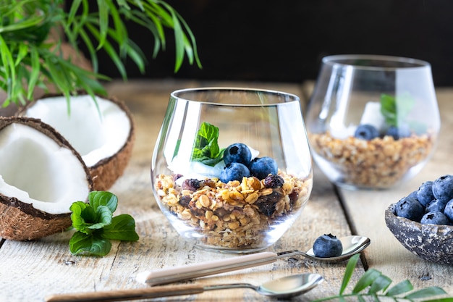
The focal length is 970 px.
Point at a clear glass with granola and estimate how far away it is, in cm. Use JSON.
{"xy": [232, 166], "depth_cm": 57.1}
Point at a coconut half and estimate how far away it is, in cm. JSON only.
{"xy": [91, 132], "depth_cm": 73.1}
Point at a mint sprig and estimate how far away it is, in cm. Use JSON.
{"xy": [99, 225], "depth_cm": 58.4}
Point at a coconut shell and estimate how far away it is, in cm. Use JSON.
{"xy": [108, 164], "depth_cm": 67.5}
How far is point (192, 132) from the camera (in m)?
0.578
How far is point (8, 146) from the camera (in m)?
0.614
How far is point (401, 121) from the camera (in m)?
0.736
